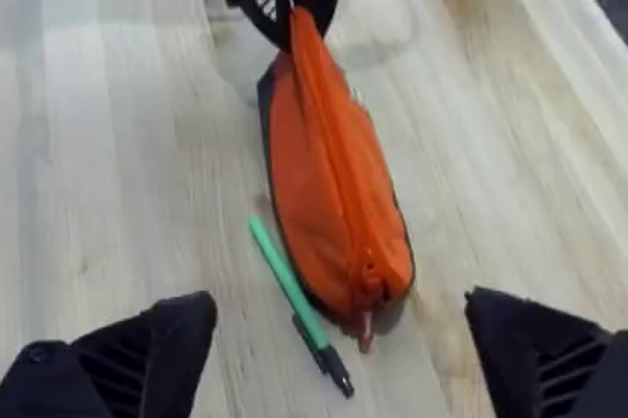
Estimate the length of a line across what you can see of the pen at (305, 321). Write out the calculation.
Actual span ≈ 14.3 cm
Edge pixels: (249, 221), (348, 397)
Span in pixels = √((348 − 249)² + (397 − 221)²) = 202 px
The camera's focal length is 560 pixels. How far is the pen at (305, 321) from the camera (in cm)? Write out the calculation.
Distance = focal length × actual span ÷ span in pixels = 560 × 14.3 ÷ 202 = 39.6 cm
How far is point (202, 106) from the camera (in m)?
0.45
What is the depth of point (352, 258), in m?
0.32
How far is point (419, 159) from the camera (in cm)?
45.5
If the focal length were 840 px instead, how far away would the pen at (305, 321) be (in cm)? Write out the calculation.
Distance = focal length × actual span ÷ span in pixels = 840 × 14.3 ÷ 202 = 59.5 cm
